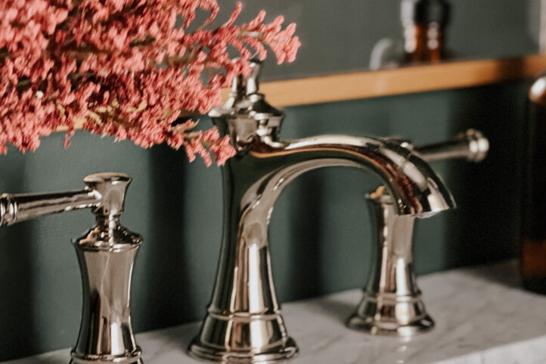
Comparing the spot at 110,120 with the chrome faucet at 254,203, the object at greater depth is the chrome faucet at 254,203.
The faucet base at 243,356 is at a depth of 33.9 inches.
The segment joining the spot at 110,120 and the lever faucet handle at 107,306 has a length of 4.9 inches.
